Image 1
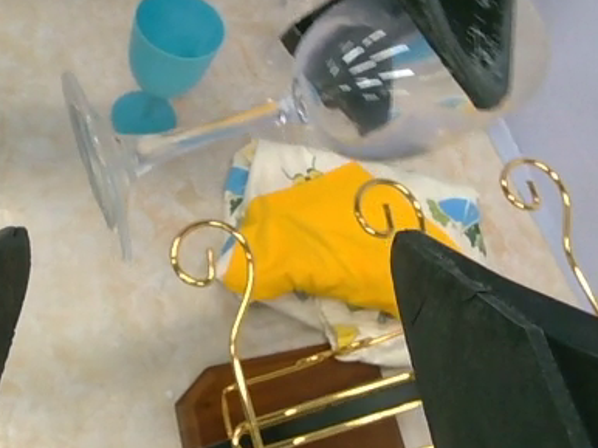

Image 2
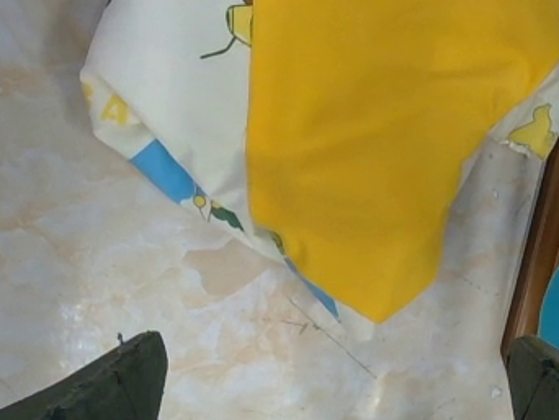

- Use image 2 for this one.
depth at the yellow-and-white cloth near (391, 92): 29.0 centimeters.
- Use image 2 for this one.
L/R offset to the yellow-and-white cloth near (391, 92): Right: 2.4 centimeters.
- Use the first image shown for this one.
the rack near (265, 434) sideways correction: Right: 2.5 centimeters.
